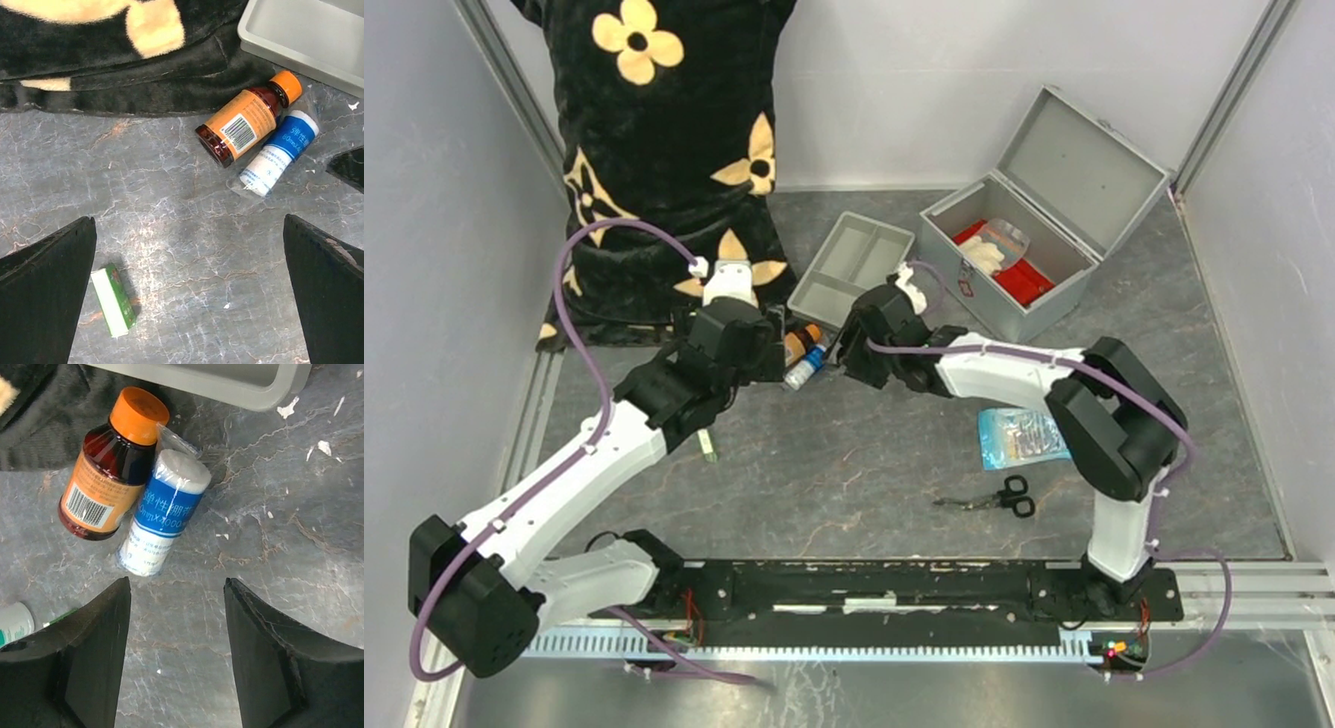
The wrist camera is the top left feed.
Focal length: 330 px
Measured along the approach axis, the fingertips are short of the orange cap at x=286, y=86 by 16.4 cm.
Measured along the approach axis, the fingertips are short of the small green box at x=114, y=300 by 2.0 cm.
Measured along the approach axis, the fingertips are short of the blue-and-white bandage roll at x=279, y=152 by 12.0 cm.
To bring the tool in line with the orange cap at x=286, y=86, nudge it right.
